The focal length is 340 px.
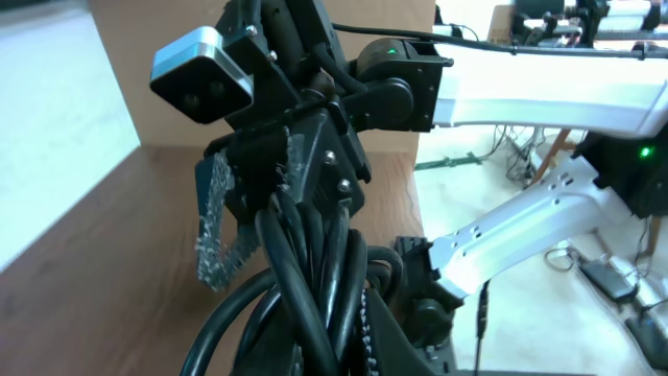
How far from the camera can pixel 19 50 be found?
0.650 meters

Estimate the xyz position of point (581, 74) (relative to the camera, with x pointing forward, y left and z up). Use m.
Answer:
(0.255, -0.186, 0.086)

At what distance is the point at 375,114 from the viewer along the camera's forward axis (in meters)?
0.254

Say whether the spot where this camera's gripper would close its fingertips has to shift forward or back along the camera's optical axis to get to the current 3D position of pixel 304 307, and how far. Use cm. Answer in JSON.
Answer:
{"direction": "back", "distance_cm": 2.3}

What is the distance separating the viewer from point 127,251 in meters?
0.666

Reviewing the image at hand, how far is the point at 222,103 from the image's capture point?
0.604ft

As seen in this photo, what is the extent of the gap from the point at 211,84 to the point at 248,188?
75 millimetres

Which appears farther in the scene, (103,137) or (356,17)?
(103,137)

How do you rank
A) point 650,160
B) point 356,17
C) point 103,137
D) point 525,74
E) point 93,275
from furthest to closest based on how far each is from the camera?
point 103,137
point 356,17
point 93,275
point 650,160
point 525,74

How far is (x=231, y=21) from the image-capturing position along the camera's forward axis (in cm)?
17.7

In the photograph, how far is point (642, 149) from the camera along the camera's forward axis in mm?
288

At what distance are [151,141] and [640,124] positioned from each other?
1.090 meters

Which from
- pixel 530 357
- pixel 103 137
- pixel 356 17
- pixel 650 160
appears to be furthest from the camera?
pixel 530 357

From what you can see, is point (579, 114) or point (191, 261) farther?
point (191, 261)

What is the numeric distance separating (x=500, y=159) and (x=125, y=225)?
251.0 cm

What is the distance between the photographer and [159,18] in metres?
0.811

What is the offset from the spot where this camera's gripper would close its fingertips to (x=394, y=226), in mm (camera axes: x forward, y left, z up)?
(627, -123, -47)

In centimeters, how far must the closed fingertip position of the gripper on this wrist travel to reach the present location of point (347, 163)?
12.2

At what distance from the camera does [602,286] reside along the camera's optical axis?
155.0cm

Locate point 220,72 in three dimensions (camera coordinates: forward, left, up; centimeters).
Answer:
(16.8, 5.8, 5.7)

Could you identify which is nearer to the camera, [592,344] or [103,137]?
[103,137]

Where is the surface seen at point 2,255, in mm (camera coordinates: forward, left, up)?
(627, 624, -125)

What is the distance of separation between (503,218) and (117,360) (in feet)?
1.854

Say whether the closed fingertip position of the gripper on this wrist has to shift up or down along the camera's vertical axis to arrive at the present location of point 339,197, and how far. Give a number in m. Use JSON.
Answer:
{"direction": "up", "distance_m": 0.028}

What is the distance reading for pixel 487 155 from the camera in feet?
8.444

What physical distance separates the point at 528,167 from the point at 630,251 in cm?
82.2

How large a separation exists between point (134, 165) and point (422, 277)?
842mm
